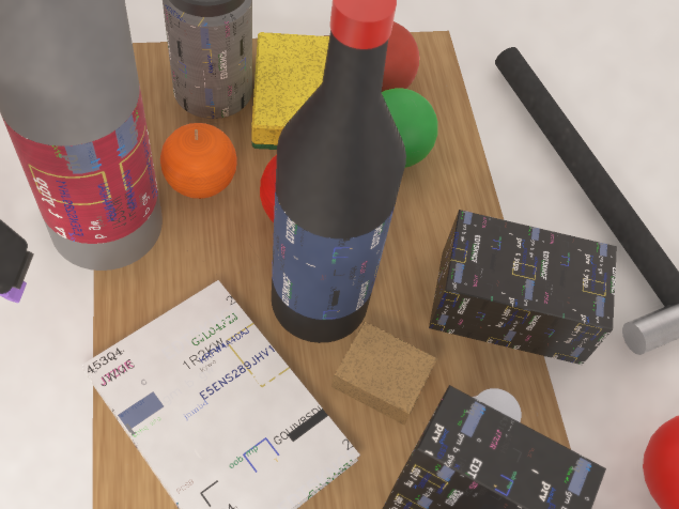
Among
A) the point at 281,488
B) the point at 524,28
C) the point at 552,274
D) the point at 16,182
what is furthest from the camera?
the point at 524,28

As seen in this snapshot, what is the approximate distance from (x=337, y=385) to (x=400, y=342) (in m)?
0.055

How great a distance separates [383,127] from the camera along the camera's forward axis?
1.453ft

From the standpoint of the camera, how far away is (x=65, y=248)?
2.020ft

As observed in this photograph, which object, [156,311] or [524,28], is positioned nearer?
[156,311]

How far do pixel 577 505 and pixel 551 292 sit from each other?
21.5 centimetres

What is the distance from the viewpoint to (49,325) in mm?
607

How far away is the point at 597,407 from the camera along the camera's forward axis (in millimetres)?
613

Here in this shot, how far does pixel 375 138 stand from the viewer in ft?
1.448

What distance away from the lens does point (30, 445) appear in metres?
0.561

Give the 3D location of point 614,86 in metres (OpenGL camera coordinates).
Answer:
(0.264, 0.162, -0.785)

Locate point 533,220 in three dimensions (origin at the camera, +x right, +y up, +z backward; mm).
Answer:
(165, 29, -695)

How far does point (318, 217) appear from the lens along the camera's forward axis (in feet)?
1.555

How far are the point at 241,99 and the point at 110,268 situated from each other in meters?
0.188

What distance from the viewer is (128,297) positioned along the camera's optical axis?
0.624 meters

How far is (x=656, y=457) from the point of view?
1.798 ft

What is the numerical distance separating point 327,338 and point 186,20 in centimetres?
26.3

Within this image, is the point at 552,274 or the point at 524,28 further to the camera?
the point at 524,28

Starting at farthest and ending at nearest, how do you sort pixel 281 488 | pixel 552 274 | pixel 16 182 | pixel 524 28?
pixel 524 28 → pixel 16 182 → pixel 552 274 → pixel 281 488

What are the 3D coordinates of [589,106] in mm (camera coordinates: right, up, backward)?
(235, 139, -768)

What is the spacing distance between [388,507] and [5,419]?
27.4 cm

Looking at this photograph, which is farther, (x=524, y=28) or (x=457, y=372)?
(x=524, y=28)

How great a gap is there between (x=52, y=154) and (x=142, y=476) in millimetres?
223
